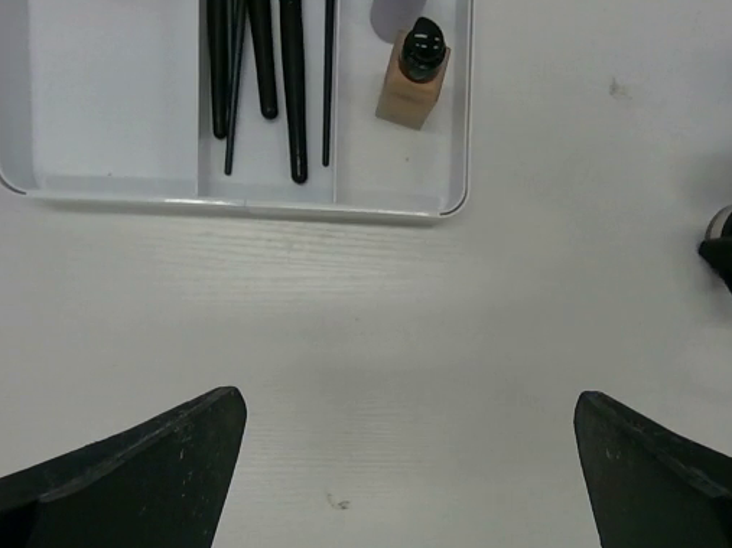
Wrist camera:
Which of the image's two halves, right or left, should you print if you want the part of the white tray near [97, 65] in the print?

left

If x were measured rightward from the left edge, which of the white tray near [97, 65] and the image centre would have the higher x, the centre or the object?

the centre

